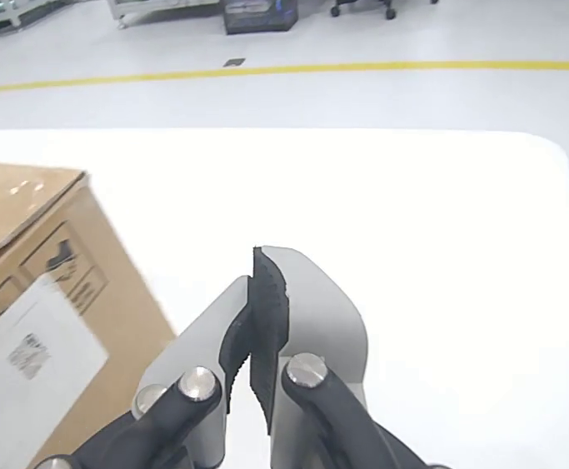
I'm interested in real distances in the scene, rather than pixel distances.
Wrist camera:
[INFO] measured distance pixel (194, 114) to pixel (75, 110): 0.83 m
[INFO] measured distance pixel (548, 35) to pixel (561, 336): 2.50 m
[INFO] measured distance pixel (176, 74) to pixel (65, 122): 0.71 m
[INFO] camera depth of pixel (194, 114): 2.05 m
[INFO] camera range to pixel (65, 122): 2.24 m
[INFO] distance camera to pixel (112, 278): 0.23 m
